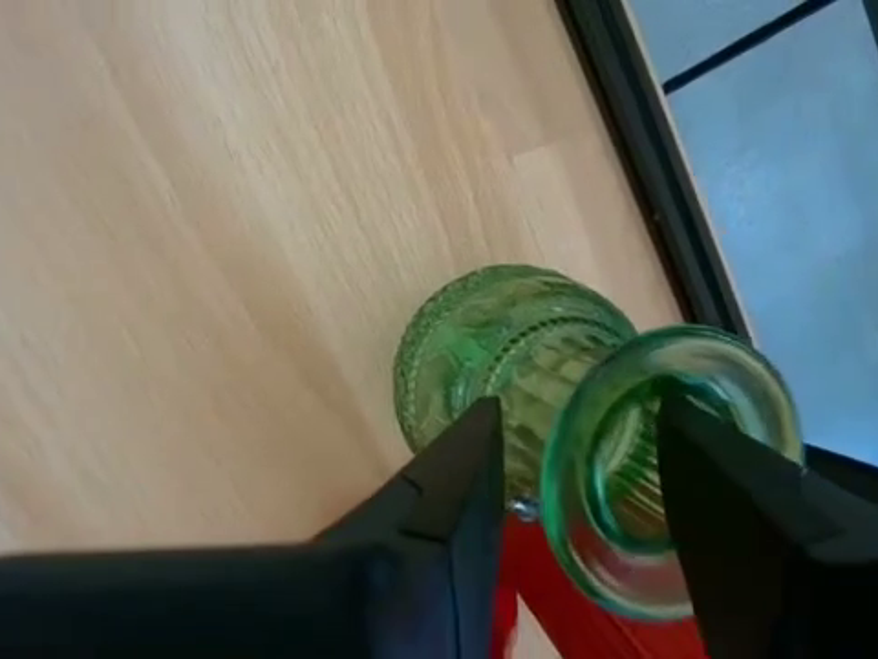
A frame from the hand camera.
Operator: Is the green vase on the left or right of the gripper as seen in the photo?
Robot: left
Operator: What forward distance along the approach axis separates the fingertips from the green vase?
Robot: 4.7 cm
